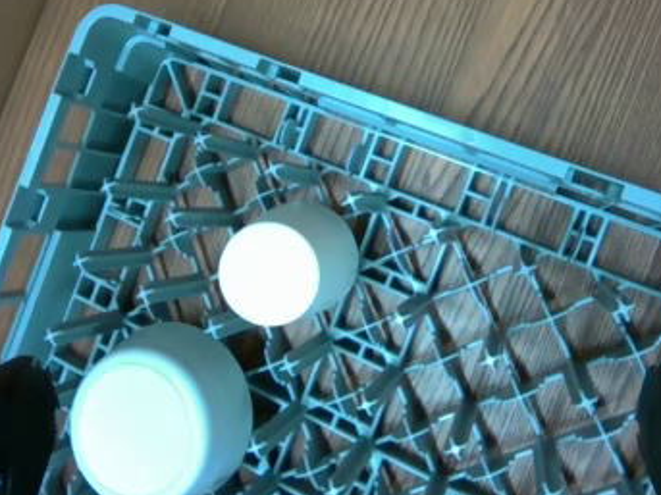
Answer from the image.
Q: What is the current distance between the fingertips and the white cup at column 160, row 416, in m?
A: 0.328 m
